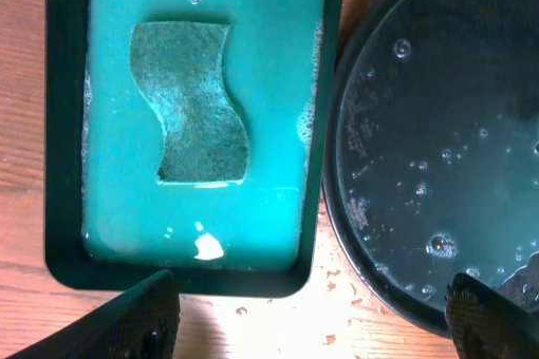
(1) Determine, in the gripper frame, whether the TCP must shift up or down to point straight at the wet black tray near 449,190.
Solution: Down
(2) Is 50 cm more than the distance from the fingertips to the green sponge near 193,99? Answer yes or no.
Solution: Yes
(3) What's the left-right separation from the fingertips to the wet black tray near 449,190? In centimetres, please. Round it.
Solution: Right 12 cm
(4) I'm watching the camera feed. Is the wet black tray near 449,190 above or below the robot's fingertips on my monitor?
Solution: Above
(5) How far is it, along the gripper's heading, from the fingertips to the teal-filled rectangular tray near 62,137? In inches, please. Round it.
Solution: 6 in
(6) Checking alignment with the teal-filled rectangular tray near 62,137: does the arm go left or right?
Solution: Left
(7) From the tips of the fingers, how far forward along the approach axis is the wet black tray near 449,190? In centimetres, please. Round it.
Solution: 19 cm
